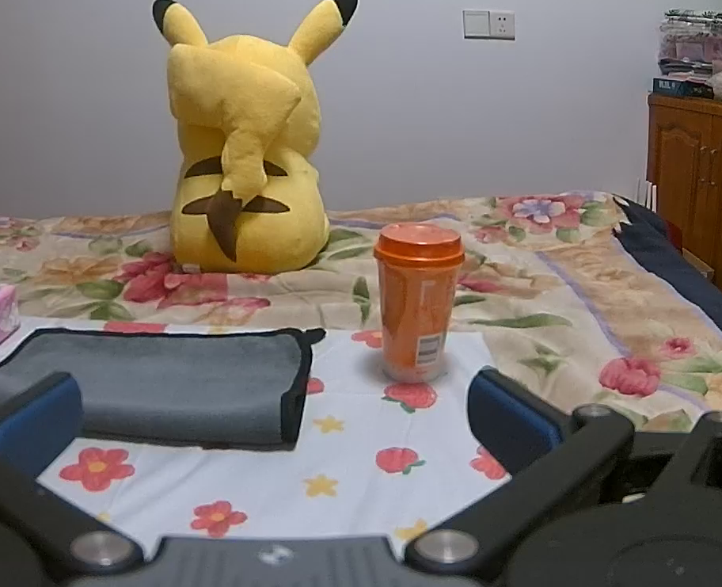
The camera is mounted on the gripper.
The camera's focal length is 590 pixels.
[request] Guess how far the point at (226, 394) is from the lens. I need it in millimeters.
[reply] approximately 476 millimeters
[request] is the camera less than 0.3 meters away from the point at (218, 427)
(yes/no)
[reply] no
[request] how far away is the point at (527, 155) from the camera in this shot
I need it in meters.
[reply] approximately 1.829 meters
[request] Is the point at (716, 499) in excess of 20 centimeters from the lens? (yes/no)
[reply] no
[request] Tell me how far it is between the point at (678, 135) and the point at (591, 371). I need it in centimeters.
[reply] approximately 139.4 centimeters
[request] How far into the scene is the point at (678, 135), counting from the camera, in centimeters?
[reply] approximately 160.2 centimeters
